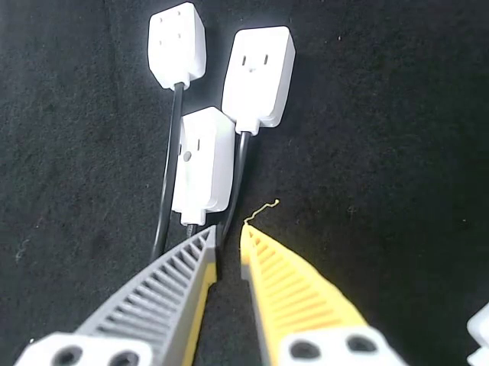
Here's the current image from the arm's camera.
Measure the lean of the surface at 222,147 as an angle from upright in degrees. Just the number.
27
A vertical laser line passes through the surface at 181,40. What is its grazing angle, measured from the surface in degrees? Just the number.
87
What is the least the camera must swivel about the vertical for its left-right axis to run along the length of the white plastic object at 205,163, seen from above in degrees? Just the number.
86
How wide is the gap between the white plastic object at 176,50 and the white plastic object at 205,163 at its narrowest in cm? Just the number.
2.4
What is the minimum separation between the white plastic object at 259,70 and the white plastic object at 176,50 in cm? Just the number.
1.9
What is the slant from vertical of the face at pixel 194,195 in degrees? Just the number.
75
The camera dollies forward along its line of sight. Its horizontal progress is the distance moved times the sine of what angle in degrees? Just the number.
25
